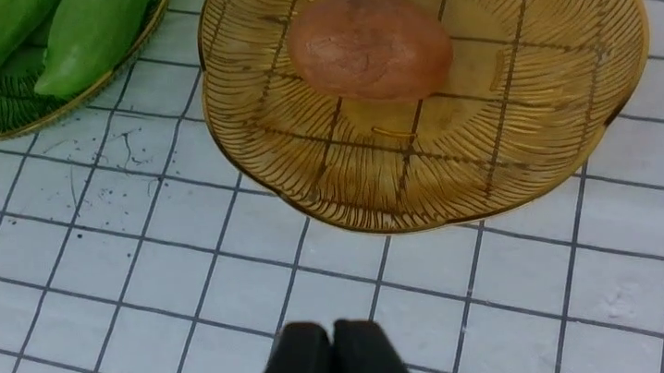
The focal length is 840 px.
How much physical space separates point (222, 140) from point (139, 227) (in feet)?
0.257

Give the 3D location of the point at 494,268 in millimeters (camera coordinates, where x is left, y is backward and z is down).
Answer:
(-86, -449, 43)

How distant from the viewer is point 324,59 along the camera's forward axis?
1.502 feet

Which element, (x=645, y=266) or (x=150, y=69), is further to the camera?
(x=150, y=69)

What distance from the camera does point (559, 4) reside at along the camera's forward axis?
1.644 feet

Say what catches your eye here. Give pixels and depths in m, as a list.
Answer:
- amber plate (581, 51): 0.485 m

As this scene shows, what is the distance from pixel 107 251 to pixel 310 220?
0.403ft

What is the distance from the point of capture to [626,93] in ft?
1.420

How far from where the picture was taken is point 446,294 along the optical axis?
448 millimetres

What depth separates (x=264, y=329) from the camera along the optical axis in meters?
0.458

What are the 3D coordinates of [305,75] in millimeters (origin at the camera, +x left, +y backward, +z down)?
(15, -472, -63)

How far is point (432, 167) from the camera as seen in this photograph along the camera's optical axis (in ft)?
1.564

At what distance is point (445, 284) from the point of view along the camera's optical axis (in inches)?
17.72

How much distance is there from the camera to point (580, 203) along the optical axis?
455mm

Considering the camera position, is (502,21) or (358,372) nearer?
(358,372)

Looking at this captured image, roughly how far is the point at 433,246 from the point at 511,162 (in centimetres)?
6.5

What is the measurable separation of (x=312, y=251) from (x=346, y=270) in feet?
0.074

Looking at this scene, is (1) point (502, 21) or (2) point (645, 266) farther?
(1) point (502, 21)
